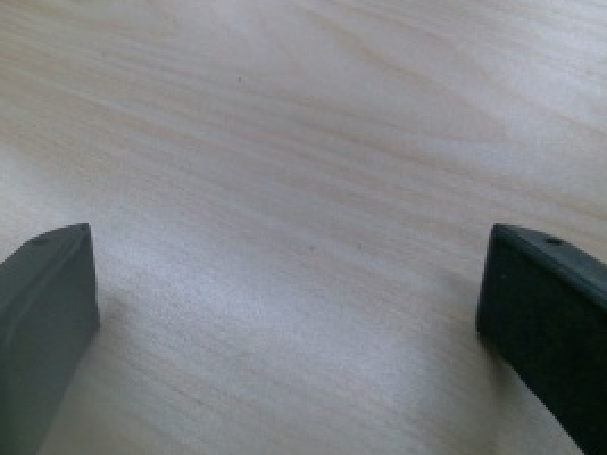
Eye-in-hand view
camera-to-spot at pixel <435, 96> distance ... 138 millimeters
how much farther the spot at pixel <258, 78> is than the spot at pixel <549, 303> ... 58 millimeters
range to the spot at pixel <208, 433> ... 91 millimeters
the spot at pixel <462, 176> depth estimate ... 126 millimeters
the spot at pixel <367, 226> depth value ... 116 millimeters
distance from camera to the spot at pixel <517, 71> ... 145 millimeters
